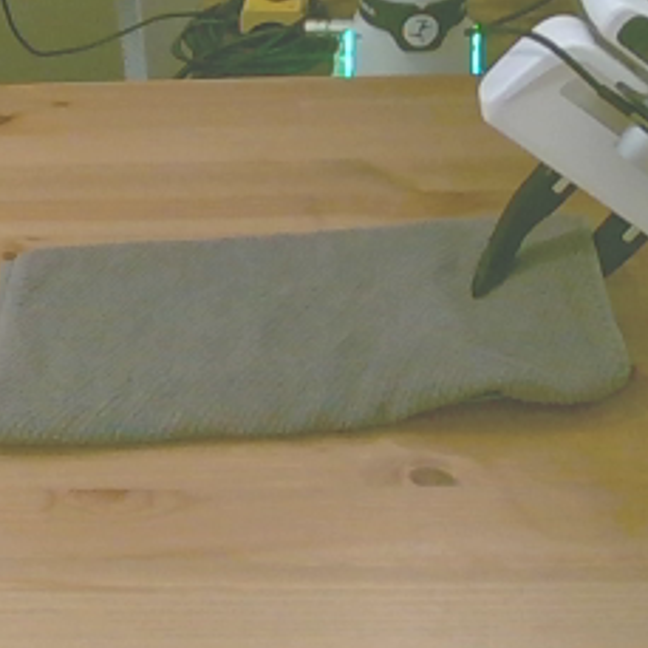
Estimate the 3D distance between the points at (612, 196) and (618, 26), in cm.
11.0
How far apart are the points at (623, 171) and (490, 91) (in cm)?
9.2
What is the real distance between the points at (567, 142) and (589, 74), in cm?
4.2
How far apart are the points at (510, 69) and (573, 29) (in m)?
0.04
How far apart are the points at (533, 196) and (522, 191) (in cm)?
1.0
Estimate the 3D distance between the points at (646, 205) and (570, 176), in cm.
4.7
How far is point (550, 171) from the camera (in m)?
0.66
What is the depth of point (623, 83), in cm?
61.9
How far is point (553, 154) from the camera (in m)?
0.65
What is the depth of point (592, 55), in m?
0.61
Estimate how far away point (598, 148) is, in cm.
64.2
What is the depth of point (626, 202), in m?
0.65
